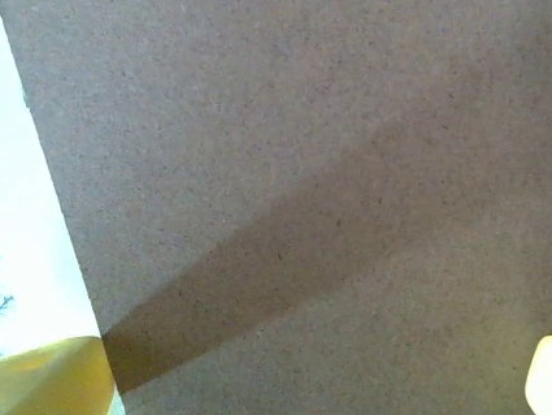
Prompt: Find the distance between the spot at pixel (x=3, y=362) and the camera. A rough figure will do.
Response: approximately 9 centimetres

Prompt: Which of the spot at pixel (x=379, y=57) or the spot at pixel (x=27, y=285) is the shorter distance from the camera?
Response: the spot at pixel (x=379, y=57)

Prompt: what is distance of the spot at pixel (x=365, y=115) to the camera
A rough figure will do.
Response: approximately 9 centimetres

Prompt: Give the depth of the spot at pixel (x=359, y=173) relative to the camera. A rough figure will do.
Response: approximately 9 centimetres

Prompt: Find the depth of the spot at pixel (x=461, y=115). A rough figure will do.
Response: approximately 9 centimetres

